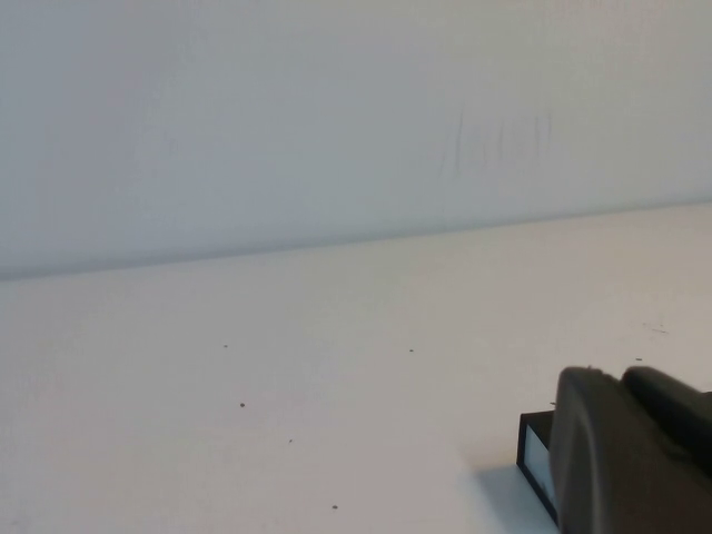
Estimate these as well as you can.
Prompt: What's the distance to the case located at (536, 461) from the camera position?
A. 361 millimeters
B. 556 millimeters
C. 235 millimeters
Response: A

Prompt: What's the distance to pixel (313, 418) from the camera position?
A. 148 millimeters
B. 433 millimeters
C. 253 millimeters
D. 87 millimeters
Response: B

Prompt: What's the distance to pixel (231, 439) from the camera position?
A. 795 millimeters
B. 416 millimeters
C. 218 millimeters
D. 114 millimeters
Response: B

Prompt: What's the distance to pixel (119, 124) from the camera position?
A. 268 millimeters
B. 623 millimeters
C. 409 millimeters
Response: B

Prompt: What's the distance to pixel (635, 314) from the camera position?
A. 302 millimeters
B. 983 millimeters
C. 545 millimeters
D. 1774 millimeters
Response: C

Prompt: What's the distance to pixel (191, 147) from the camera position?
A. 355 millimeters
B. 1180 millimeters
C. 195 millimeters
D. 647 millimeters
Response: D

